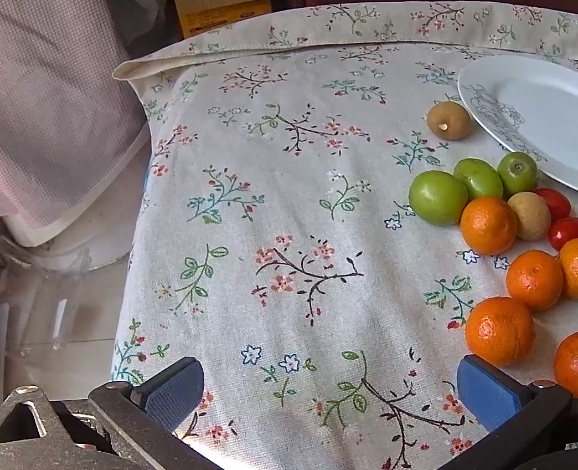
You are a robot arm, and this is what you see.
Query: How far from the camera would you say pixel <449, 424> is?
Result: 6.1 inches.
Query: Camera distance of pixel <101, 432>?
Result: 3.2 inches.
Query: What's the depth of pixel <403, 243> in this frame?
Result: 8.6 inches.
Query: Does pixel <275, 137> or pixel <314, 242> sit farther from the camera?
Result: Pixel <275, 137>.
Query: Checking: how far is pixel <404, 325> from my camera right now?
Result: 7.3 inches.
